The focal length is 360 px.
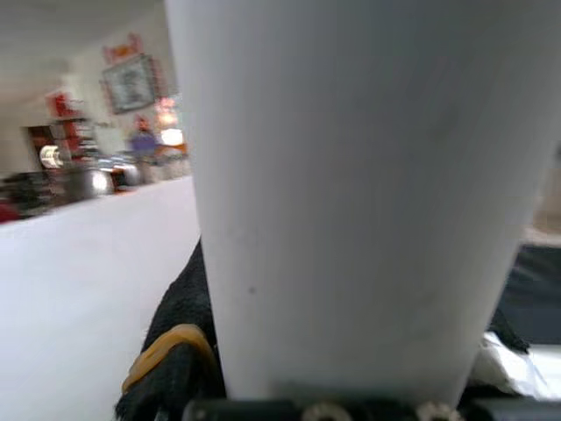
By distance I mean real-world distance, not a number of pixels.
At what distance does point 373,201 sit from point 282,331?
29 mm

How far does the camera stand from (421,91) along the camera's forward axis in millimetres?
44

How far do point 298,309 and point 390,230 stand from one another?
0.020 m

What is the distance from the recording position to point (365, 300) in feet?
0.185

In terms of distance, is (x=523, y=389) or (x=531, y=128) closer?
(x=531, y=128)

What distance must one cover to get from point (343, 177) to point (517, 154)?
0.025m

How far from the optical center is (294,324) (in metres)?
0.060

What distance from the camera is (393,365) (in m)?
0.062

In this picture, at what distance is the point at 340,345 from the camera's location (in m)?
0.061

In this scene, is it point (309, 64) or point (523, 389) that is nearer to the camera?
point (309, 64)

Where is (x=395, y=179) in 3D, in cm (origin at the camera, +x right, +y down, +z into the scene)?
(1.6, -0.4, 4.8)

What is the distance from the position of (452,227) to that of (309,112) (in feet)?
0.090

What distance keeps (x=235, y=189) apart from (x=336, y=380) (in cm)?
3.9

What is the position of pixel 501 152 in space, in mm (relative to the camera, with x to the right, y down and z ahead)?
(31, -8, 49)

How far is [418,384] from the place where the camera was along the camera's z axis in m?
0.065

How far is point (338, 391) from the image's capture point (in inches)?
2.53

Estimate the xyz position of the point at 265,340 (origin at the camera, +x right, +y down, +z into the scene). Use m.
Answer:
(-0.003, 0.025, 0.064)

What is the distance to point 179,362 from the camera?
0.070 m

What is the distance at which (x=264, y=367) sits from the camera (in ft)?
0.219

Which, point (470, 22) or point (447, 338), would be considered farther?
point (447, 338)

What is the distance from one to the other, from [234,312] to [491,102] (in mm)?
53
